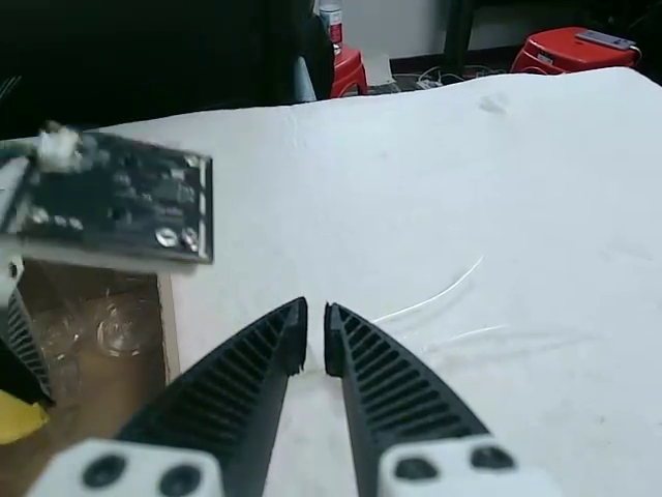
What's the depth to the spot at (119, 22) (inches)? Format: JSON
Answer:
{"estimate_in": 19.2}
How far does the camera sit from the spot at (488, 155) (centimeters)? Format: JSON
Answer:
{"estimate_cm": 39.3}
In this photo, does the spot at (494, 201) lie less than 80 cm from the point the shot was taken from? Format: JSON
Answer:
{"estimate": true}
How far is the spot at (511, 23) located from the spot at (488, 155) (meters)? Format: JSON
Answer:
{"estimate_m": 1.949}
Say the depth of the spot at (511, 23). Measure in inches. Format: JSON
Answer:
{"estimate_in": 79.4}
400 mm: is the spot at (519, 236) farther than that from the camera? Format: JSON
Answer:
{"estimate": false}
